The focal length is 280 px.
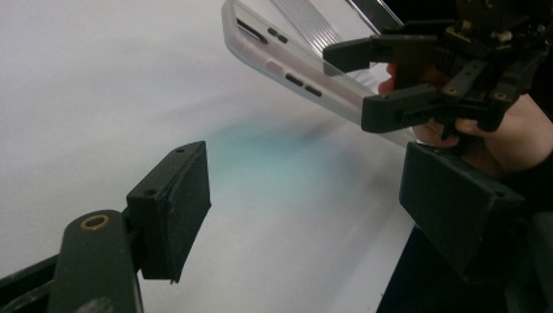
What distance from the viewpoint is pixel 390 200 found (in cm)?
29.8

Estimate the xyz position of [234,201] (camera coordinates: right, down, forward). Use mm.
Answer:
(-30, 32, 200)

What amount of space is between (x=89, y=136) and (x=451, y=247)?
0.619 ft

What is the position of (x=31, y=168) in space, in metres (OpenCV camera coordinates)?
(-0.127, 0.006, 0.146)

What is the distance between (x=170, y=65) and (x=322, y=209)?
17.2cm

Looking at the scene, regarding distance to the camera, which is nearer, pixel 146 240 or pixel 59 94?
pixel 146 240

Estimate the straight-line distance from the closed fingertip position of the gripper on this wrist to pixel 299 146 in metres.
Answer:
0.152

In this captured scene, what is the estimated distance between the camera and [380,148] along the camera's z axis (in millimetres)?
335

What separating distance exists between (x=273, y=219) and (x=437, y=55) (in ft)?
0.557

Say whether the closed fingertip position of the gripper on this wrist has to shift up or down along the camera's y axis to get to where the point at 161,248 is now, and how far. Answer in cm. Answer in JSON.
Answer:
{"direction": "down", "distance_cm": 1.9}

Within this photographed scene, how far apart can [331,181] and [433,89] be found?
0.127 m

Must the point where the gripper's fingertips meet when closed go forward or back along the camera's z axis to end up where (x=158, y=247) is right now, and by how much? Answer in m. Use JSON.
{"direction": "back", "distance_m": 0.049}

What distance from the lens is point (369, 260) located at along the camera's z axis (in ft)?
0.791

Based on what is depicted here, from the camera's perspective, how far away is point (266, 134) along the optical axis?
0.248m

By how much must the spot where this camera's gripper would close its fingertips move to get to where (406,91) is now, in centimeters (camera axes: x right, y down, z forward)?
(6.4, -3.9, 5.0)

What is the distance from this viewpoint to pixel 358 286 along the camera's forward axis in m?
0.221

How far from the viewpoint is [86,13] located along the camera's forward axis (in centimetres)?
20.9

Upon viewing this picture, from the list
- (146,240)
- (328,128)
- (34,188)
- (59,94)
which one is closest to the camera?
(146,240)

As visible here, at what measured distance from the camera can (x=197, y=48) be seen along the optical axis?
0.832 feet

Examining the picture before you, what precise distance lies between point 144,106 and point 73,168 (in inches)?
2.46

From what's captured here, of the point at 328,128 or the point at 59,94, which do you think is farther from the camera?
the point at 328,128

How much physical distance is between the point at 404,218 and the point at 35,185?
0.994 ft

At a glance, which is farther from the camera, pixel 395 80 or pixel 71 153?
pixel 395 80

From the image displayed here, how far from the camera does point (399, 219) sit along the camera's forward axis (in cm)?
29.0

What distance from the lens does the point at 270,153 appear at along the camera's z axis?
9.43 inches

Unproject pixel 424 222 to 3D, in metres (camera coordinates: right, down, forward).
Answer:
(0.049, 0.022, 0.093)

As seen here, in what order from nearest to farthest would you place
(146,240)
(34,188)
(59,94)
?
1. (146,240)
2. (34,188)
3. (59,94)
